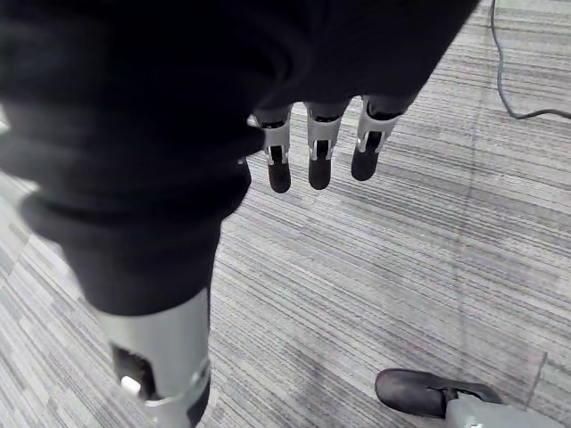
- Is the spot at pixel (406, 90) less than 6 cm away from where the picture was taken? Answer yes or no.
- No
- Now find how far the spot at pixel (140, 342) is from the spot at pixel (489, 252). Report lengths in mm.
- ~611 mm
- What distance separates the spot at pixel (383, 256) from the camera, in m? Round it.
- ~0.56 m
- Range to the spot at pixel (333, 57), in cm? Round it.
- ~7 cm
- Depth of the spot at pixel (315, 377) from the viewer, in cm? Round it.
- ~55 cm
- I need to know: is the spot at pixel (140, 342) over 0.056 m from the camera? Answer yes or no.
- Yes
